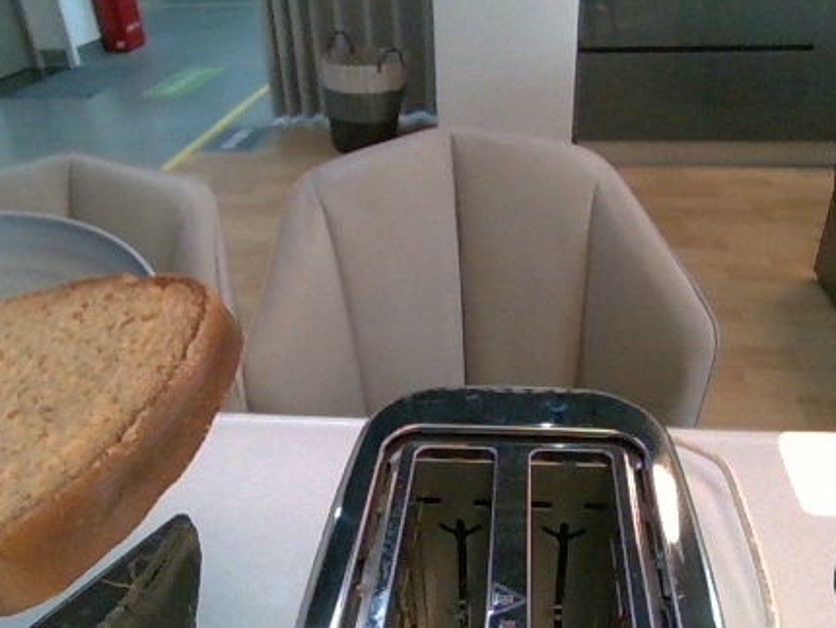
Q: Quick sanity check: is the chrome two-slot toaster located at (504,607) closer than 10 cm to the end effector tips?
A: Nope.
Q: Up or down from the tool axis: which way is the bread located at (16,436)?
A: Down.
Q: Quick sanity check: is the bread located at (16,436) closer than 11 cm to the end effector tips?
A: Nope.
